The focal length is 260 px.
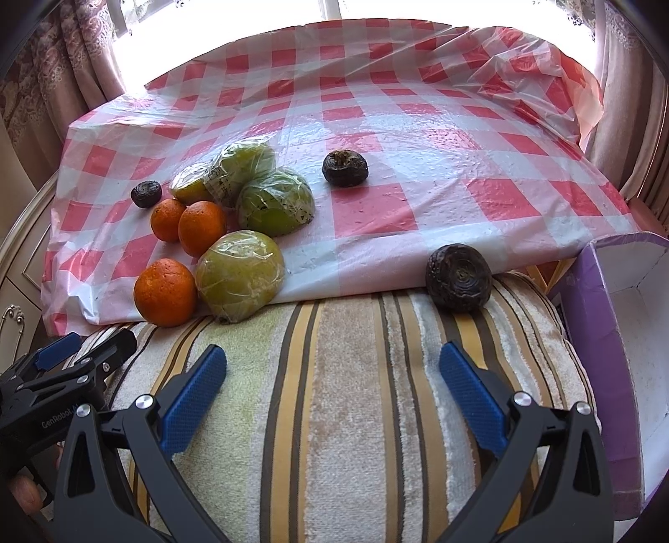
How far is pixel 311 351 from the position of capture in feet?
0.362

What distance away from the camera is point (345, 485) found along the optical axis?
0.211ft

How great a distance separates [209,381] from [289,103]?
0.465 m

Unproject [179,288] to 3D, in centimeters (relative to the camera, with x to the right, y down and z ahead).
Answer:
(-9.1, 0.8, 13.3)

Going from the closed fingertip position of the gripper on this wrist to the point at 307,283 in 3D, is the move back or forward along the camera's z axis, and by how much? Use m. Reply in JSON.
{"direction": "forward", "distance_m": 0.022}

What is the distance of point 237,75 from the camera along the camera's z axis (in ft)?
1.428

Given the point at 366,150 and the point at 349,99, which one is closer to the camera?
the point at 366,150

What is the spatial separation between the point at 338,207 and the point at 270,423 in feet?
0.501

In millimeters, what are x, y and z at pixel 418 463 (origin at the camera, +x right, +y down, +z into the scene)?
(29, 65, 68)

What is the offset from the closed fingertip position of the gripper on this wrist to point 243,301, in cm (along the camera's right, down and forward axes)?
(-5.0, -2.2, 0.5)

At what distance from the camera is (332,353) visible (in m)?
0.108

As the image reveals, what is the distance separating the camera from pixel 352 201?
191mm

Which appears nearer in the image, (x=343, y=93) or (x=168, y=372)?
(x=168, y=372)

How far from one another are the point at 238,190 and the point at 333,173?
0.075 metres

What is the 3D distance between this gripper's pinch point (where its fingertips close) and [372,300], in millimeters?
33

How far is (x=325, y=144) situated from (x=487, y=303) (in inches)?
8.86

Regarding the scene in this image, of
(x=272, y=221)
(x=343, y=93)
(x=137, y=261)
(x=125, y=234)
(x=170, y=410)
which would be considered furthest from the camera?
(x=343, y=93)

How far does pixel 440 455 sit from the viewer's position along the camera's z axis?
69 mm

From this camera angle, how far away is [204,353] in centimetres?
9.9

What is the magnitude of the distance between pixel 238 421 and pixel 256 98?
57.3cm

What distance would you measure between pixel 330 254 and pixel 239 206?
0.076 metres

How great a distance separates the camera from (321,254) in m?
0.164

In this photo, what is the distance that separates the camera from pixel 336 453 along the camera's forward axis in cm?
7.3

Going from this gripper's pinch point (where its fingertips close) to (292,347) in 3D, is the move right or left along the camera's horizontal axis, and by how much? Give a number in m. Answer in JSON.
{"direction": "left", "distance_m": 0.020}

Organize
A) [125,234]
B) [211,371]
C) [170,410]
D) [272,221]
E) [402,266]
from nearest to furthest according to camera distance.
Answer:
[170,410], [211,371], [402,266], [272,221], [125,234]

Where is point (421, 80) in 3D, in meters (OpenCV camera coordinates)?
(0.193, -0.425, 0.421)

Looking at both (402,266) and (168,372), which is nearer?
(168,372)
